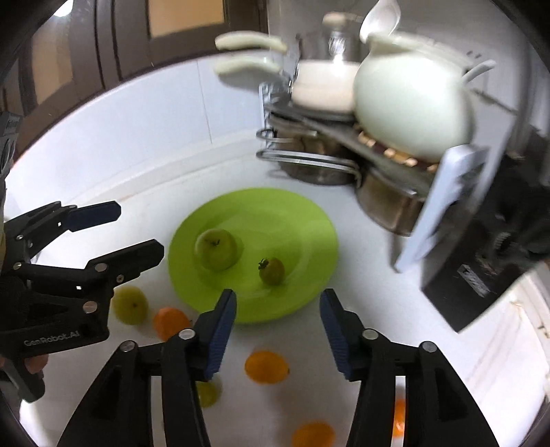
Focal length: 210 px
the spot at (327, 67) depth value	23.6 centimetres
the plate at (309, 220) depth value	29.3 centimetres
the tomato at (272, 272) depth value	22.3 centimetres
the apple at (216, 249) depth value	22.3 centimetres
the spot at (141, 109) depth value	30.3 centimetres
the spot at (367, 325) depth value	19.9 centimetres
